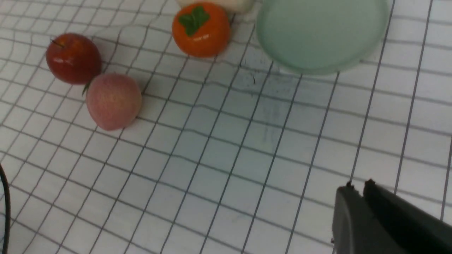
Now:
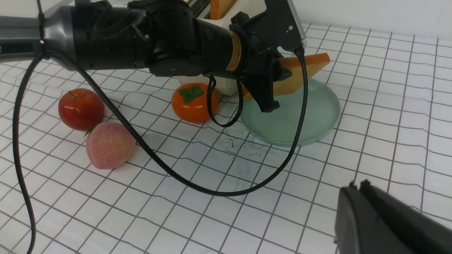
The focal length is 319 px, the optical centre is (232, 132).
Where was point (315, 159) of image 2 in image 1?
[358, 88]
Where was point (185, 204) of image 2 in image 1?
[209, 163]
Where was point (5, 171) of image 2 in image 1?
[13, 142]
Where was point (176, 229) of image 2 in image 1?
[203, 193]
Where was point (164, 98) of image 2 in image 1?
[164, 28]
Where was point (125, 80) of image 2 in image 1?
[116, 11]
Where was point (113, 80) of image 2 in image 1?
[104, 14]
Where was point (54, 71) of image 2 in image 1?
[38, 10]
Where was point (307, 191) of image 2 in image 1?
[351, 131]
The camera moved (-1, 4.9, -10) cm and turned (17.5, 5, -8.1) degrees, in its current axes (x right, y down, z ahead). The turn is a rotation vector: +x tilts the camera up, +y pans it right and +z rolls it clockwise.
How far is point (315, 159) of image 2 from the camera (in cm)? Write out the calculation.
Match in image 1: (358, 88)
Lens distortion: small
With the camera's turn undone = (358, 88) rotated by (-17.5, -5, 8.1) degrees = (326, 202)
Disparity in y = 202 − 159 = 43 px
Pixels from centre = 202 − 132 = 70 px
Depth = (focal length × move down − pixels from centre × move ahead) ÷ disparity = (319 × 4.9 − 70 × (-10)) ÷ 43 = (1563.1 − (-700)) ÷ 43 = 2263.1 ÷ 43 = 52.6 cm
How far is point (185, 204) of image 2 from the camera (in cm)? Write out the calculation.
Match in image 1: (209, 163)
Lens distortion: small
With the camera's turn undone = (209, 163) rotated by (-17.5, -5, 8.1) degrees = (166, 262)
Disparity in y = 262 − 204 = 58 px
Pixels from centre = 262 − 132 = 130 px
Depth = (focal length × move down − pixels from centre × move ahead) ÷ disparity = (319 × 4.9 − 130 × (-10)) ÷ 58 = (1563.1 − (-1300)) ÷ 58 = 2863.1 ÷ 58 = 49.4 cm
